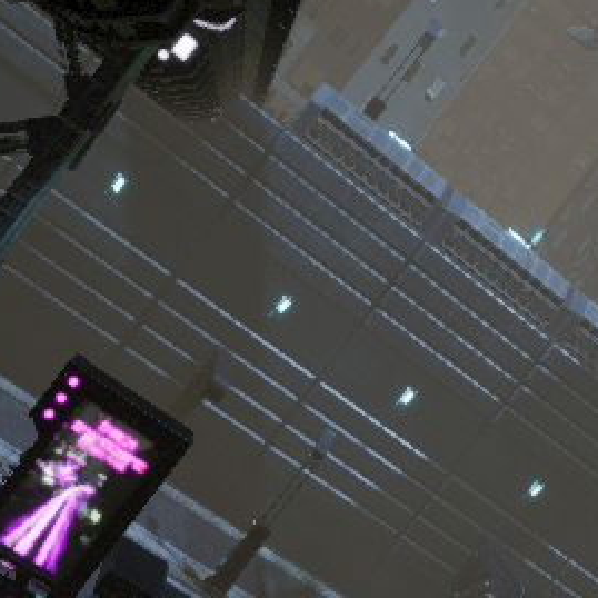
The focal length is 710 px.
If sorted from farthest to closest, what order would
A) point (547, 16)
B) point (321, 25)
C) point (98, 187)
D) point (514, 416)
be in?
point (547, 16), point (321, 25), point (514, 416), point (98, 187)

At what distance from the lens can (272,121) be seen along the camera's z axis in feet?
75.0

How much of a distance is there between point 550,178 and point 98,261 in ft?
183

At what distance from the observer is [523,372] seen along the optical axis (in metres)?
25.1

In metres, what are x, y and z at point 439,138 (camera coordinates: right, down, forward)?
(12.33, -14.01, 60.92)

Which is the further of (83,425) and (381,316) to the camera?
(381,316)

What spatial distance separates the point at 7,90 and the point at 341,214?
36.3 ft

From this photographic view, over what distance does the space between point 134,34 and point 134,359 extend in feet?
55.0

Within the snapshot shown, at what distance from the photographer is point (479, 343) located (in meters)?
24.7

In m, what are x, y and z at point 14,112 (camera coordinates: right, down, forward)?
(-8.76, -5.83, 22.40)

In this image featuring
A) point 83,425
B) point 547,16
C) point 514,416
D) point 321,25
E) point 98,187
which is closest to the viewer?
point 83,425

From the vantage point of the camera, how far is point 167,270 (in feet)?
77.7

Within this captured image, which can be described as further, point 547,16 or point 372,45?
point 547,16

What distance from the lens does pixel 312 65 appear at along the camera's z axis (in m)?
40.8

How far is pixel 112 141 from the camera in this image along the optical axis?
22.8 metres

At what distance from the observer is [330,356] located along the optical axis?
80.7ft

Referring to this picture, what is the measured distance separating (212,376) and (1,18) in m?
12.6

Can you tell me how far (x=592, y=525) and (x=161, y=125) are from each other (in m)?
21.3

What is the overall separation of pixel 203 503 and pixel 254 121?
1321cm

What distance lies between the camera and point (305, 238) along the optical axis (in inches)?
929

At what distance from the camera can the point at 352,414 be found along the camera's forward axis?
976 inches

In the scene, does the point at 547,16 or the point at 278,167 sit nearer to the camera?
the point at 278,167

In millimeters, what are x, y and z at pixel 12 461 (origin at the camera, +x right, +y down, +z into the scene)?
(-7705, 4359, 19874)
